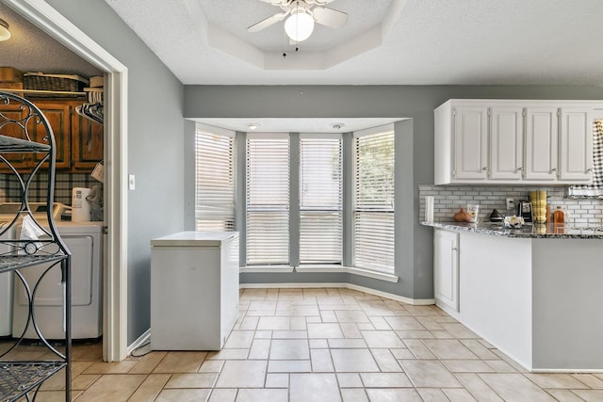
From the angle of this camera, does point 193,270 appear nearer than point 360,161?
Yes

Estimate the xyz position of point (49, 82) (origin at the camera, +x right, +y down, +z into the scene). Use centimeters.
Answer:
(-232, -109, 295)

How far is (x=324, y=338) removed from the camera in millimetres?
2688

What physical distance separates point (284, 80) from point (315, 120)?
0.58 m

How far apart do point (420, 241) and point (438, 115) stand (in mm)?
1440

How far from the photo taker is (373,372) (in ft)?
7.11

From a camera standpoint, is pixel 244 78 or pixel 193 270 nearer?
pixel 193 270

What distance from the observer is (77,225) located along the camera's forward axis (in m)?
2.50

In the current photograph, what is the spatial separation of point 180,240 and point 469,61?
3110 mm

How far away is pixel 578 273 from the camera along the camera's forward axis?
2180 mm

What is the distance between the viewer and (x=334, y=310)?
338cm

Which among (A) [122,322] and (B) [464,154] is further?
(B) [464,154]

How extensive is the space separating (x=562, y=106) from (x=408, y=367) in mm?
3172

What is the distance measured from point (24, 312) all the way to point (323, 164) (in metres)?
3.37

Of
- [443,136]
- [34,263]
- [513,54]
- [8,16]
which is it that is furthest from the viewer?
[443,136]

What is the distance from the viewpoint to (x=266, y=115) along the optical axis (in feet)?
12.3

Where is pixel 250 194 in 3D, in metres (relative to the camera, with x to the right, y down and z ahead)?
(-0.69, -0.09, 4.34)

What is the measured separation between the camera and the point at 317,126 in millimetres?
4047

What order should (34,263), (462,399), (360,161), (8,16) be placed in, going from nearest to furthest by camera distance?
(34,263) → (462,399) → (8,16) → (360,161)

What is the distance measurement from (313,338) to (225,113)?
2599 millimetres

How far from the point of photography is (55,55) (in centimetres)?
283

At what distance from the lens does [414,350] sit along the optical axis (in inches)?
98.0

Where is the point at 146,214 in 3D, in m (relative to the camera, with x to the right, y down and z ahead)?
(-1.33, 0.11, 2.74)
